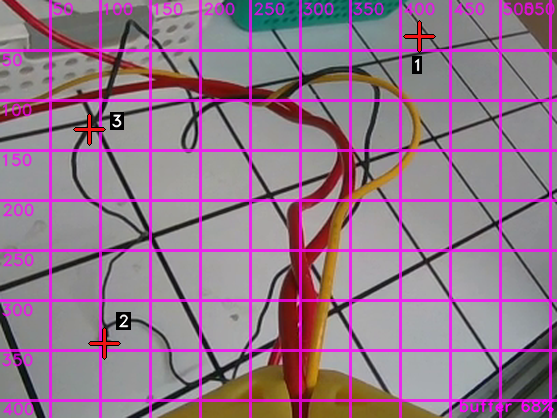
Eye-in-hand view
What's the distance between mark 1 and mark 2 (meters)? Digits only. 0.47
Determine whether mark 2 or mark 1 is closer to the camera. mark 2
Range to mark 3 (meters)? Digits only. 0.39
